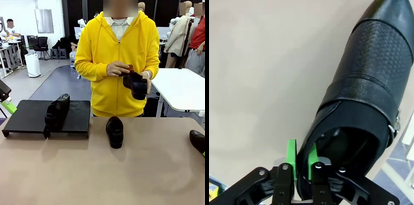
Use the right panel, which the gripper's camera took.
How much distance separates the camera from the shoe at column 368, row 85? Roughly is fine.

0.12 metres

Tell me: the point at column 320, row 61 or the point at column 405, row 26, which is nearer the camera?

The point at column 405, row 26

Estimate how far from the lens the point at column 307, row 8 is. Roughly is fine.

0.18 metres

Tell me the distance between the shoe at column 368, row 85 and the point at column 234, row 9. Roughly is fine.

0.22 metres

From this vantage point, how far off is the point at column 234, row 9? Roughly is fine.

0.19 metres

